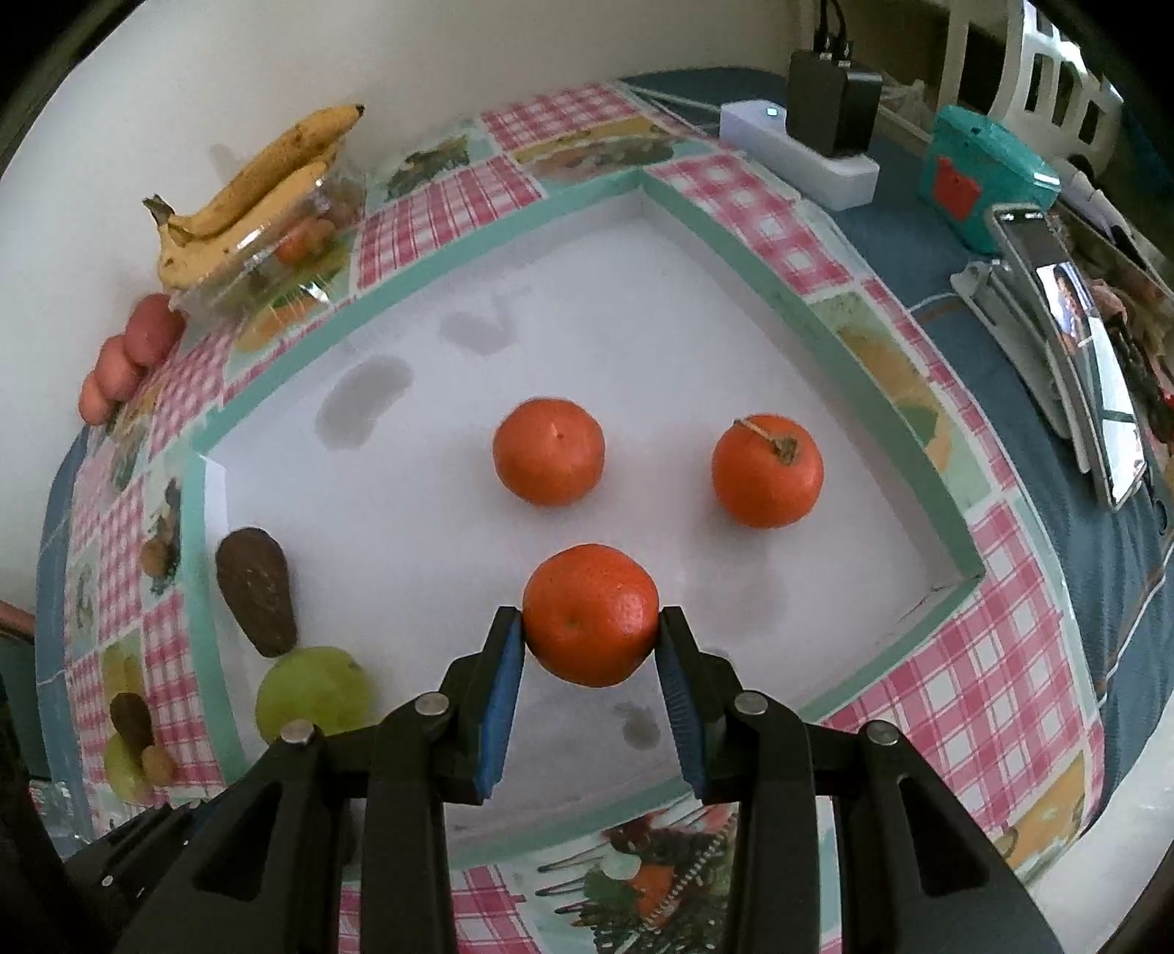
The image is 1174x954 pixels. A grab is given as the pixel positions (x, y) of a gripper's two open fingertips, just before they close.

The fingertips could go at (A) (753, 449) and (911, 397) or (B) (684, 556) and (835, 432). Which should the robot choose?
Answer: B

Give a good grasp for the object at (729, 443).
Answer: [[685, 441], [834, 527]]

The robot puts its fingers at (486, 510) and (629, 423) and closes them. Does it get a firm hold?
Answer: Yes

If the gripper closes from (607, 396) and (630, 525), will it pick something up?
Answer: No

